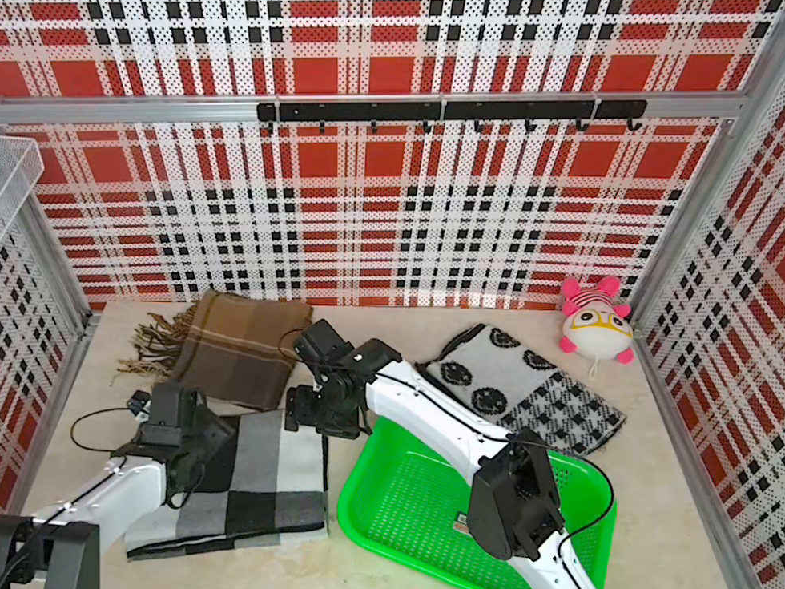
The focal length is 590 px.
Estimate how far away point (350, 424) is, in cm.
90.2
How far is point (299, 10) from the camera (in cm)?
82.5
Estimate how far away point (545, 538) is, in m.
0.647
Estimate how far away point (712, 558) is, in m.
0.910
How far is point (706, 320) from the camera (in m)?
1.053
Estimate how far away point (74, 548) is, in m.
0.462
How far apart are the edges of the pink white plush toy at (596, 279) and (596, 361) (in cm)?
19.7
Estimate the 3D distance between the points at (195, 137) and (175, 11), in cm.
19.1
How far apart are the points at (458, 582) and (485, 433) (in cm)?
26.2
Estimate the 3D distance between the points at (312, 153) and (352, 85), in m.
0.138
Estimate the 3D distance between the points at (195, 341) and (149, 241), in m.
0.217
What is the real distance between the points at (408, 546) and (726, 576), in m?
0.487
